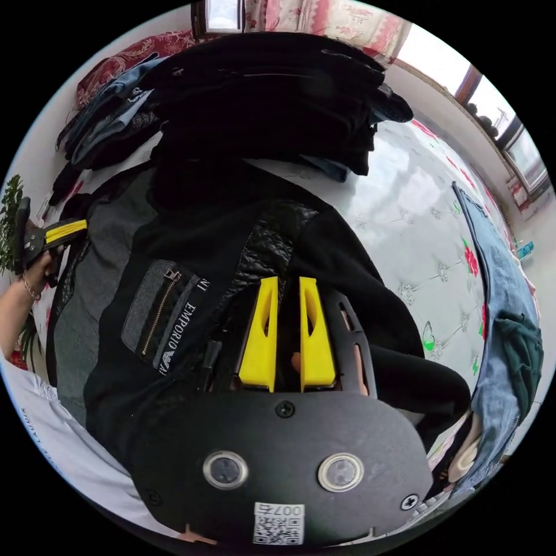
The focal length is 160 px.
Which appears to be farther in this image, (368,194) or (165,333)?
(368,194)

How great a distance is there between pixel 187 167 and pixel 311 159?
25.3cm

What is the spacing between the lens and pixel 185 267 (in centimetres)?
20.0

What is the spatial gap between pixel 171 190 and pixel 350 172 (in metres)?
0.346

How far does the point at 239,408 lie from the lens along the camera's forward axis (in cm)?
4.4

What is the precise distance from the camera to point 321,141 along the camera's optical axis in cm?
19.5

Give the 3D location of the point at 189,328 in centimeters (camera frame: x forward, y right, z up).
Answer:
(18.1, -11.4, -5.8)

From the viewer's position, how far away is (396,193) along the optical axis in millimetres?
274

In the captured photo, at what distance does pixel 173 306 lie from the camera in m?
0.186

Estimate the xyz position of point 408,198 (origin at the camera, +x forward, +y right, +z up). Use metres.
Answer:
(0.274, 0.299, 0.194)

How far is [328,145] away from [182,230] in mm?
271

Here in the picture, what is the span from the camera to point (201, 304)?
0.190 m

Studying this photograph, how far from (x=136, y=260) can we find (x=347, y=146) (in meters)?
0.385

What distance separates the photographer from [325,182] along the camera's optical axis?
0.866 feet

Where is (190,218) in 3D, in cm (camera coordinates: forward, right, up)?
(22.2, -14.1, 10.2)

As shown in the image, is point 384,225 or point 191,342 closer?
point 191,342

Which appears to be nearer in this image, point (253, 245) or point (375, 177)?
point (253, 245)

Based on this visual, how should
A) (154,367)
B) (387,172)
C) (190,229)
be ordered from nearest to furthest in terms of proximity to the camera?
1. (154,367)
2. (190,229)
3. (387,172)

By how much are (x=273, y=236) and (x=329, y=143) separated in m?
0.185

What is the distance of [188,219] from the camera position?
22.1cm

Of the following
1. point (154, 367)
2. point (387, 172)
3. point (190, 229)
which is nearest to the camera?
point (154, 367)

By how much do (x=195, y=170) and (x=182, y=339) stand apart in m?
0.310

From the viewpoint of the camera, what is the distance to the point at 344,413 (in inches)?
1.62
